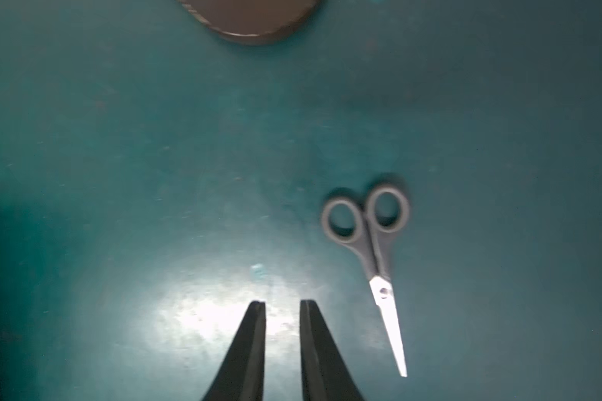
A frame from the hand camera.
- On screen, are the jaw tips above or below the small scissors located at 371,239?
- below
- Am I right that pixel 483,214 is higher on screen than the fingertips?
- yes
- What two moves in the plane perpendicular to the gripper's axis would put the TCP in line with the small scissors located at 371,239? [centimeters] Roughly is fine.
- 8 cm to the right and 4 cm down
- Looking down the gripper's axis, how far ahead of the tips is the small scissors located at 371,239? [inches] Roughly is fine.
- 4 in
